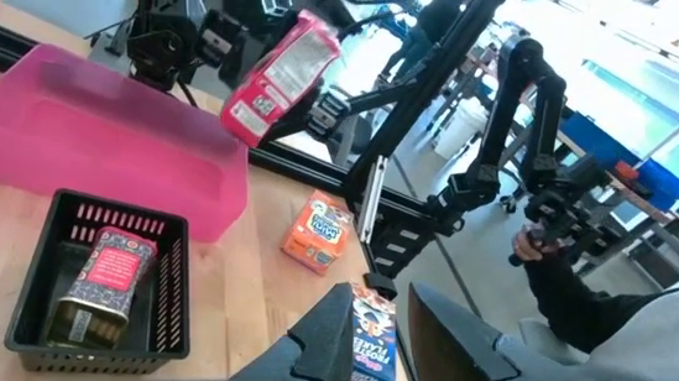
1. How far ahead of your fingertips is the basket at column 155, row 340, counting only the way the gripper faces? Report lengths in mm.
approximately 188mm
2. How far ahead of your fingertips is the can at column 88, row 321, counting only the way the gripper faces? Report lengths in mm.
approximately 143mm
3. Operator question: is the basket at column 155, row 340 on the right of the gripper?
no
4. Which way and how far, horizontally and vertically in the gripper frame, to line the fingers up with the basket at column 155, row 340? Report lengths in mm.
left 169mm; down 151mm
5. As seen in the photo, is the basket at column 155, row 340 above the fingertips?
no
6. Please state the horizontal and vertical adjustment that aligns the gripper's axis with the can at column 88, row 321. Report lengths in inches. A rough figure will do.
left 7in; down 4in
